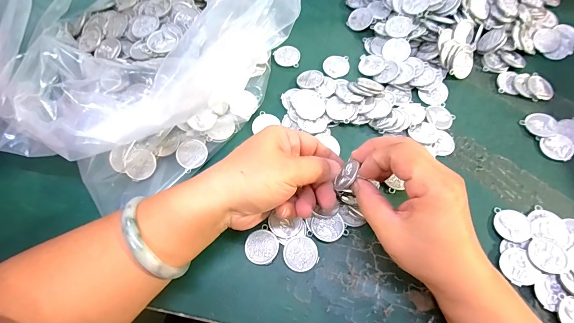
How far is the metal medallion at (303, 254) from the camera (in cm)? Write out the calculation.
Edges: (282, 255), (318, 256)
Real span ≈ 3.1 cm
Span in pixels = √((318 - 282)² + (256 - 255)²) = 36 px
Focal length ≈ 320 px
Depth = focal length · real span / span in pixels = 320 · 3.1 / 36 = 27.6 cm
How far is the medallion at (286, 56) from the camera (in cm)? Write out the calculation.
Edges: (272, 56), (300, 56)
Real span ≈ 3.2 cm
Span in pixels = 300 - 272 = 28 px
Depth = focal length · real span / span in pixels = 320 · 3.2 / 28 = 36.6 cm
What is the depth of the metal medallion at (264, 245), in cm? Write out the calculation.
Edges: (247, 259), (275, 235)
Real span ≈ 3.1 cm
Span in pixels = √((275 - 247)² + (259 - 235)²) = 37 px
Depth = focal length · real span / span in pixels = 320 · 3.1 / 37 = 26.8 cm
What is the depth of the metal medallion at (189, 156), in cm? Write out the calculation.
Edges: (175, 154), (208, 154)
Real span ≈ 3.2 cm
Span in pixels = 208 - 175 = 33 px
Depth = focal length · real span / span in pixels = 320 · 3.2 / 33 = 31.0 cm
